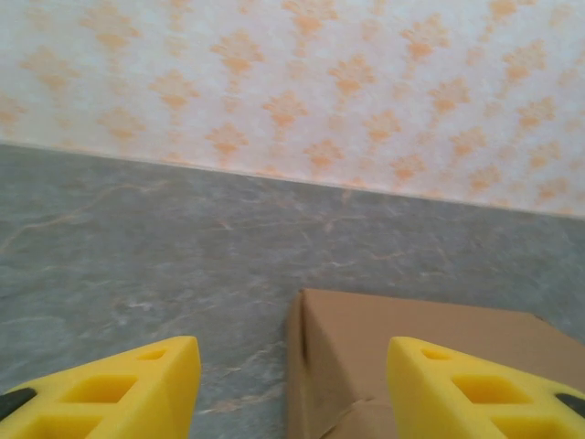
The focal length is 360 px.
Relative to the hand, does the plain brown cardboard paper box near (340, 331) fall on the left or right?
right
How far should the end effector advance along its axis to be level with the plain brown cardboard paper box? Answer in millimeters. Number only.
148
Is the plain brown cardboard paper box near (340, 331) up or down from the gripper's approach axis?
down
